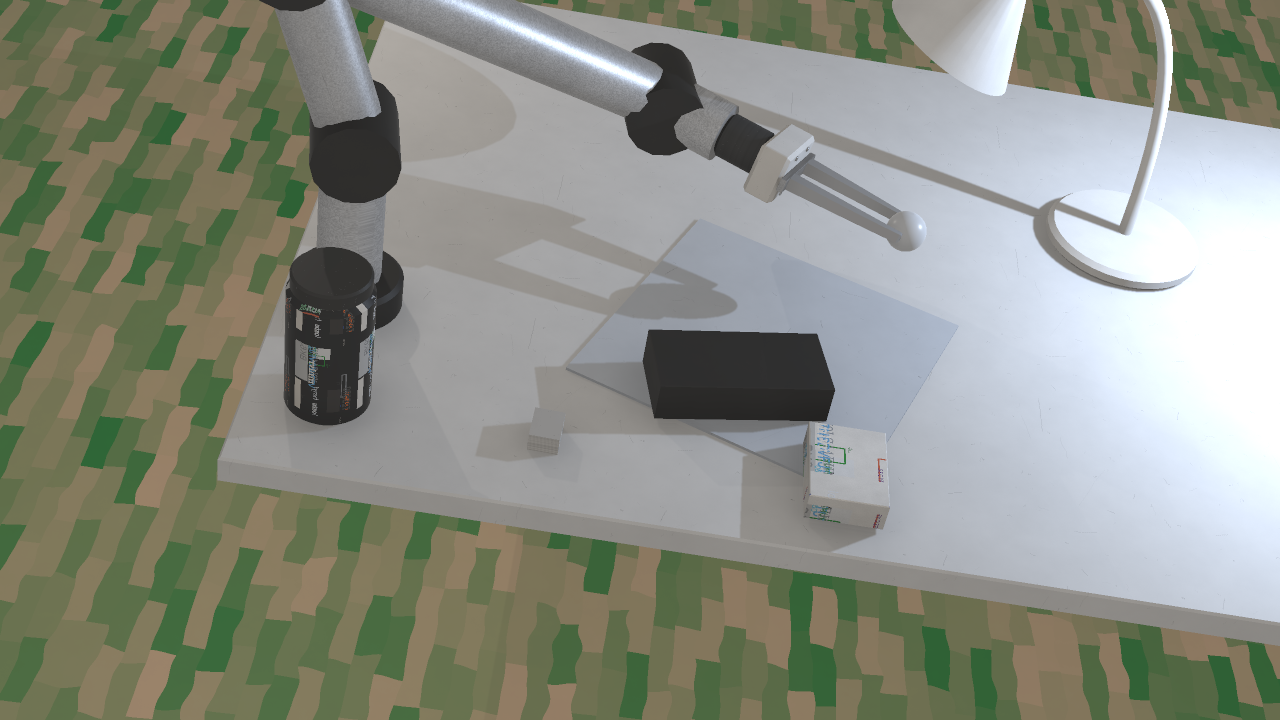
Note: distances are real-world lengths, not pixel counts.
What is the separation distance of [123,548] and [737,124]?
99.2 centimetres

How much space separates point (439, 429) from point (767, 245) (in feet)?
1.43

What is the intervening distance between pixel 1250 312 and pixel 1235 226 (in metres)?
0.15

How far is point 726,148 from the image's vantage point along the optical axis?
1627 millimetres

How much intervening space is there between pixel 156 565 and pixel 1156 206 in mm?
1237

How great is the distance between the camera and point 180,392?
235.8cm

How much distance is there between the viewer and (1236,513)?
5.037 ft

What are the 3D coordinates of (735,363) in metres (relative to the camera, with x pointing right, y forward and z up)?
(0.083, 1.527, -0.003)

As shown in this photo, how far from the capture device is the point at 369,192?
4.772 ft

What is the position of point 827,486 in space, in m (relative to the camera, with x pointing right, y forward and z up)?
(0.155, 1.442, -0.104)

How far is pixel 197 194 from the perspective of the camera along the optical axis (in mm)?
2695

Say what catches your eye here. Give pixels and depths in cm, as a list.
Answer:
- ball [908,230]: 159.4 cm
- jar [329,336]: 138.4 cm

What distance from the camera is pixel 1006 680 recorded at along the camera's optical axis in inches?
85.83

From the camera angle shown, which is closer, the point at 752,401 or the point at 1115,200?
the point at 752,401

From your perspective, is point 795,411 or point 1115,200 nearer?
point 795,411

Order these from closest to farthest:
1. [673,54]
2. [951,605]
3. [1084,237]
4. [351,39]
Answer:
1. [351,39]
2. [673,54]
3. [1084,237]
4. [951,605]

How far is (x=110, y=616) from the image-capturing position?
2054 millimetres

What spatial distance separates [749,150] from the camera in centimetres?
161.9
